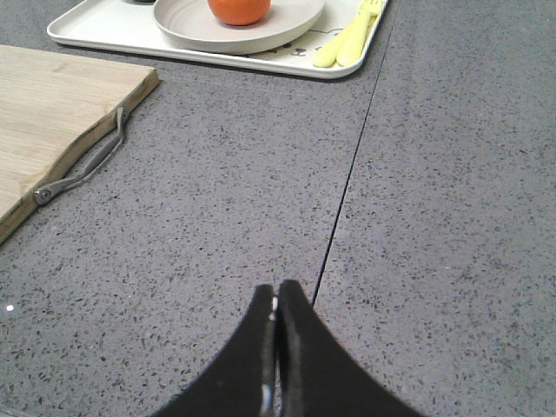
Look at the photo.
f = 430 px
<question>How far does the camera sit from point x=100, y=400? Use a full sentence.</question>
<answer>The distance from the camera to point x=100, y=400 is 224 millimeters.</answer>
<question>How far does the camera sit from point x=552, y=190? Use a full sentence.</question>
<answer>The distance from the camera to point x=552, y=190 is 306 millimeters.</answer>
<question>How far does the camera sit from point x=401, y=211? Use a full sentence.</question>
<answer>The distance from the camera to point x=401, y=211 is 300 millimeters.</answer>
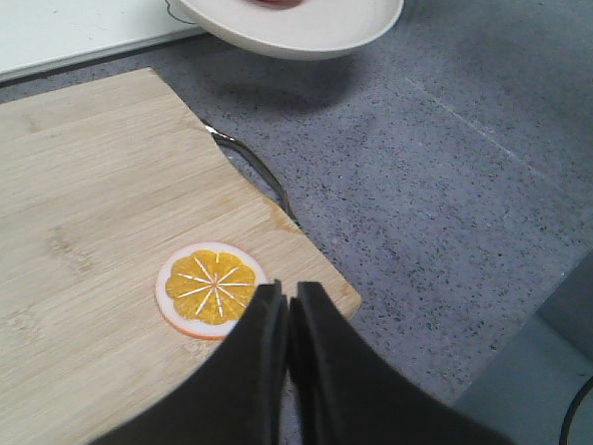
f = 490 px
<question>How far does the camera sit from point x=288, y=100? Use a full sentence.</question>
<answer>The distance from the camera to point x=288, y=100 is 404 millimeters.</answer>
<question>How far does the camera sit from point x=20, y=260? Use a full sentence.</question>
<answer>The distance from the camera to point x=20, y=260 is 252 millimeters.</answer>
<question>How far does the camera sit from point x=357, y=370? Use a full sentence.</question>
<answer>The distance from the camera to point x=357, y=370 is 80 millimeters.</answer>
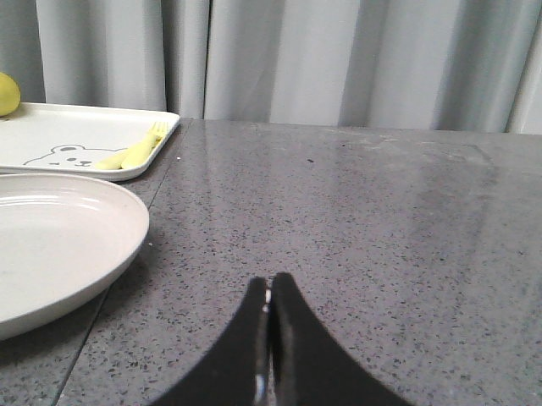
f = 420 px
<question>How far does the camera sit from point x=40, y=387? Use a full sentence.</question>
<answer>The distance from the camera to point x=40, y=387 is 196 millimeters.</answer>
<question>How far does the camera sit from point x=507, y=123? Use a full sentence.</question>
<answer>The distance from the camera to point x=507, y=123 is 746 millimeters.</answer>
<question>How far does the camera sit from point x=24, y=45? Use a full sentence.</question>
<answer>The distance from the camera to point x=24, y=45 is 670 millimeters.</answer>
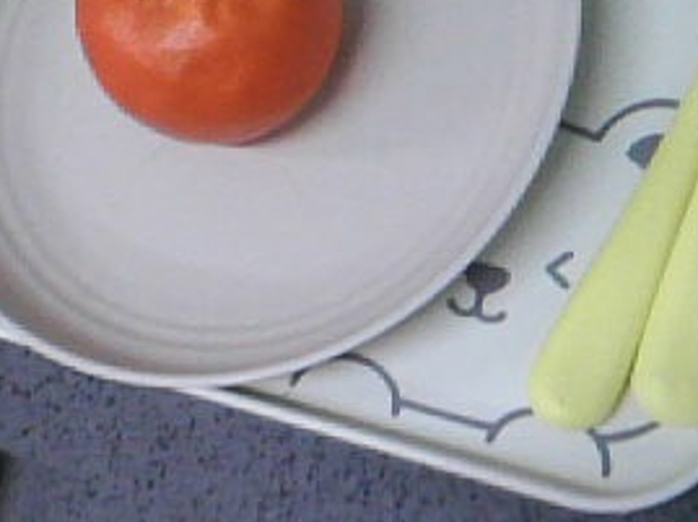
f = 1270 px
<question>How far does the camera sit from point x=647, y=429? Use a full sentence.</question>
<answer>The distance from the camera to point x=647, y=429 is 317 millimeters.</answer>
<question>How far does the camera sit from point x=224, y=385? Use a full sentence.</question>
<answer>The distance from the camera to point x=224, y=385 is 340 millimeters.</answer>
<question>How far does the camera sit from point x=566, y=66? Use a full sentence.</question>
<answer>The distance from the camera to point x=566, y=66 is 327 millimeters.</answer>
